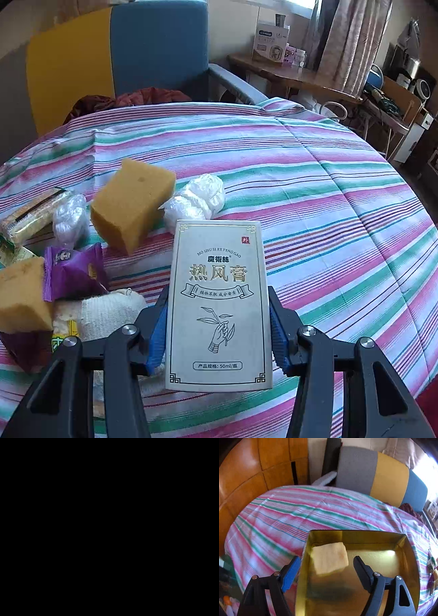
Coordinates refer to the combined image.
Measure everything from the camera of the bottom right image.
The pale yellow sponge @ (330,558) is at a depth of 152 millimeters.
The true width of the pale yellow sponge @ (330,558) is 68 millimeters.
